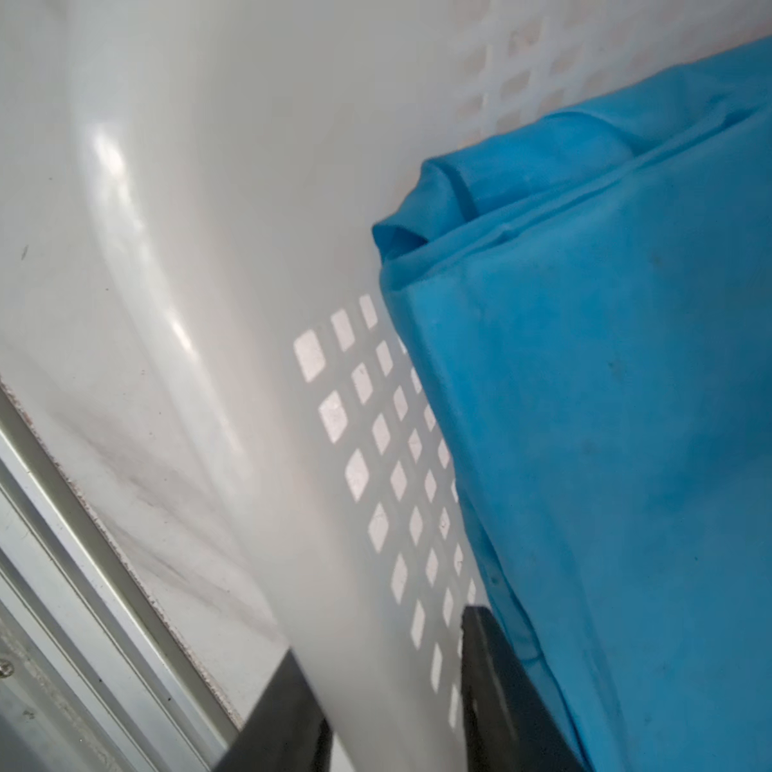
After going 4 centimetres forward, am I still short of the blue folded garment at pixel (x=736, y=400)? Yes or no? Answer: yes
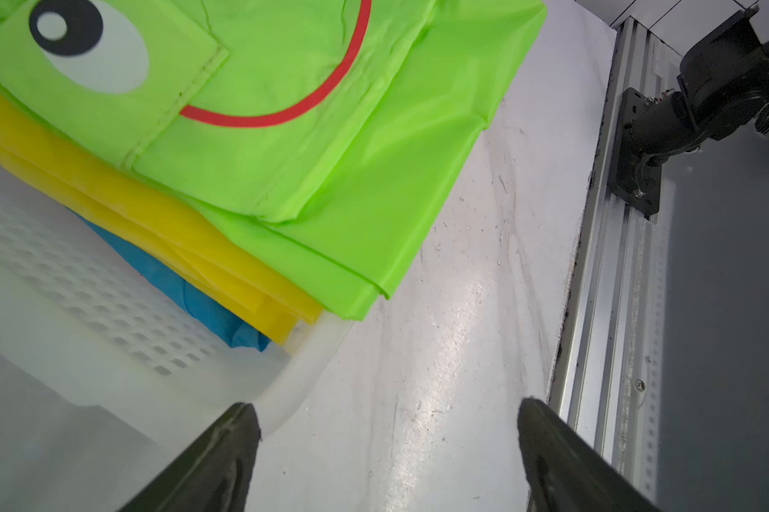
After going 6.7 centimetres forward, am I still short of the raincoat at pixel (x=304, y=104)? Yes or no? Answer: yes
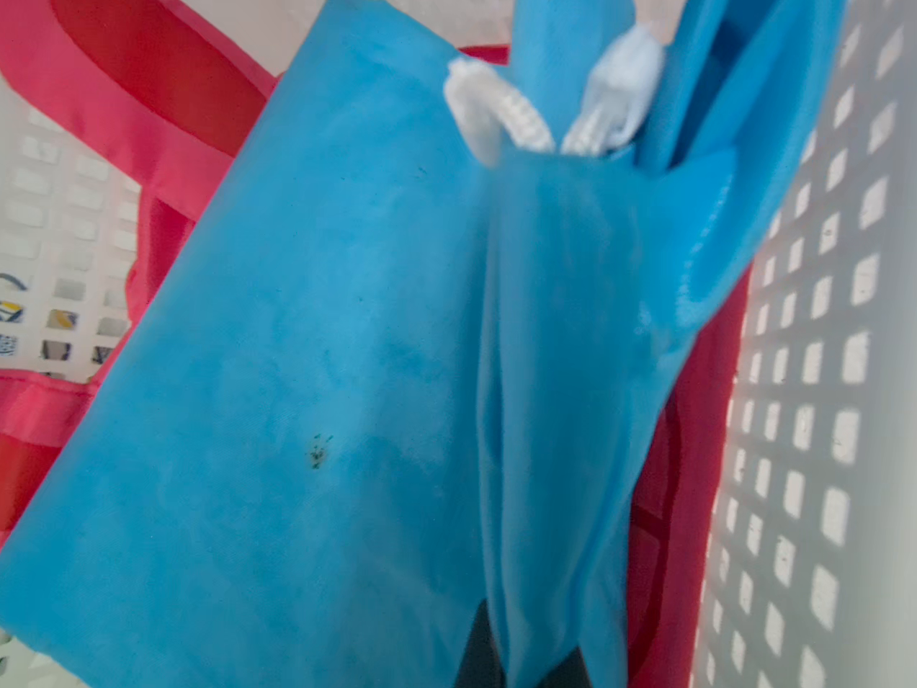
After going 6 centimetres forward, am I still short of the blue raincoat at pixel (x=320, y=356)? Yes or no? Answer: no
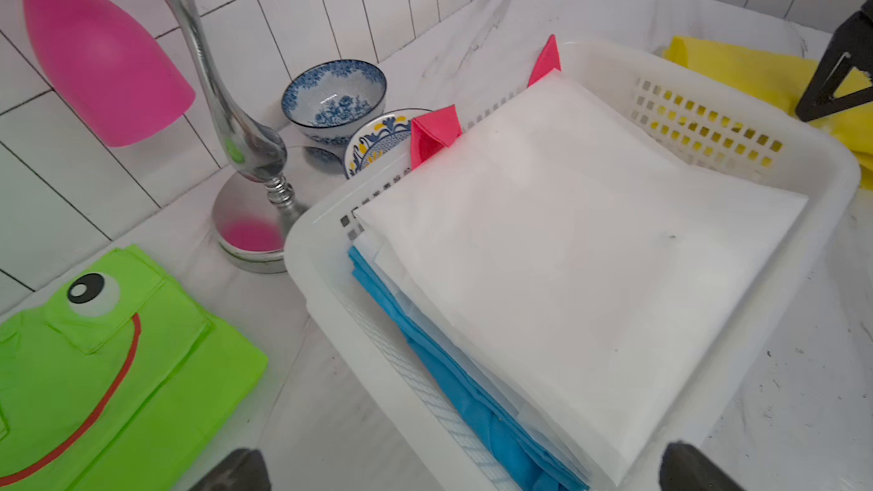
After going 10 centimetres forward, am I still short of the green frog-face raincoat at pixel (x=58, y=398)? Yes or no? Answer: yes
